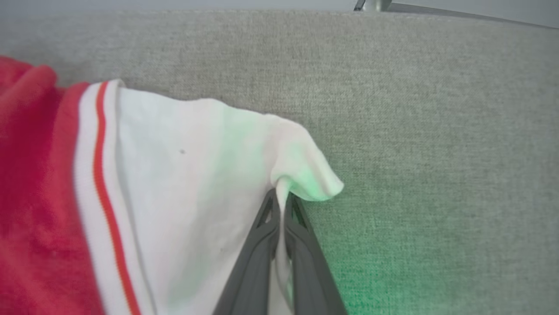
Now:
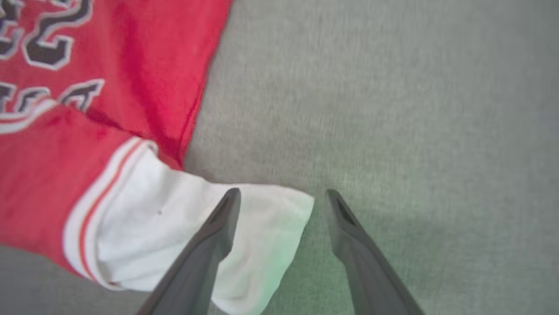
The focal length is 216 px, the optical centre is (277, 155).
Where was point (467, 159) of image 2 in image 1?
out of view
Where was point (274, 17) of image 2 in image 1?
out of view
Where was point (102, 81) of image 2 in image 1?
out of view
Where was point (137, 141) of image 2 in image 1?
moved
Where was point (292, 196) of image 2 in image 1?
moved
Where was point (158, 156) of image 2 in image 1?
moved
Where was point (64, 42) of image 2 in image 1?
out of view
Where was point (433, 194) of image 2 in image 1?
out of view
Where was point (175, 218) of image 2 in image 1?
moved
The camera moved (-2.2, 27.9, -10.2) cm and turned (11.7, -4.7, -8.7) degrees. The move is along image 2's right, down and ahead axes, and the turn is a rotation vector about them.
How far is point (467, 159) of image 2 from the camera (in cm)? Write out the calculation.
Match in image 1: out of view, so can't triangulate
Depth: about 13.6 cm
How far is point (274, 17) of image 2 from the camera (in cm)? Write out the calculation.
Match in image 1: out of view, so can't triangulate
Depth: about 15.5 cm
